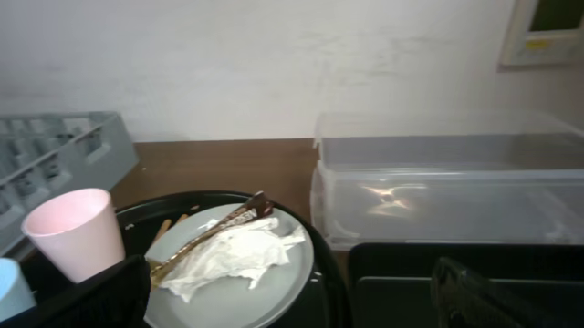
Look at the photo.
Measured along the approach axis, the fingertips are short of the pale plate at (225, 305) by 0.133 meters.
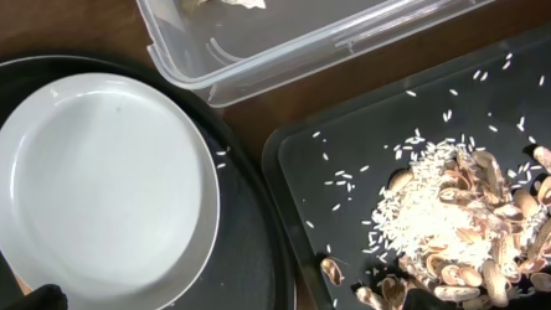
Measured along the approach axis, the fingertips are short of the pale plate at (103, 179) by 0.209 meters.
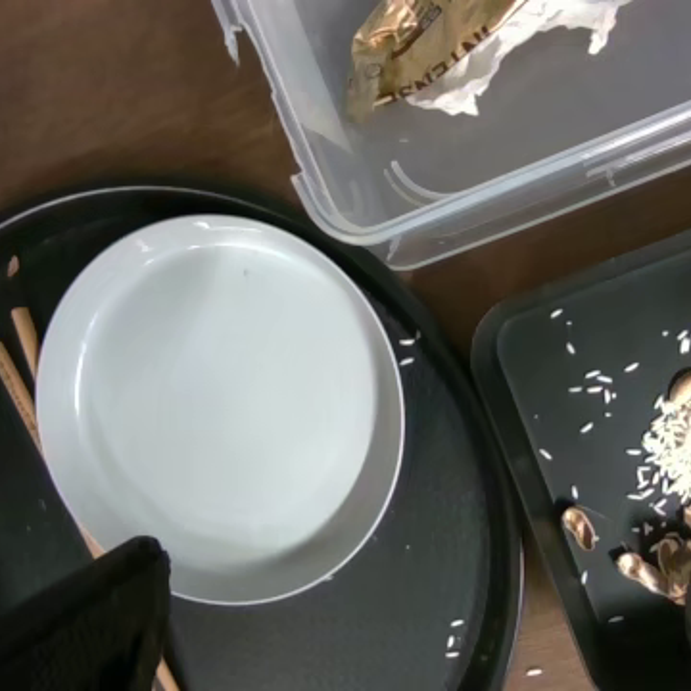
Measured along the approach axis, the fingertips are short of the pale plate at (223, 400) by 0.200 meters.
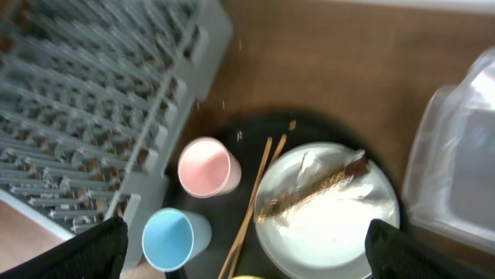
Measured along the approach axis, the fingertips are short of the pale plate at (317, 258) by 0.172 meters.
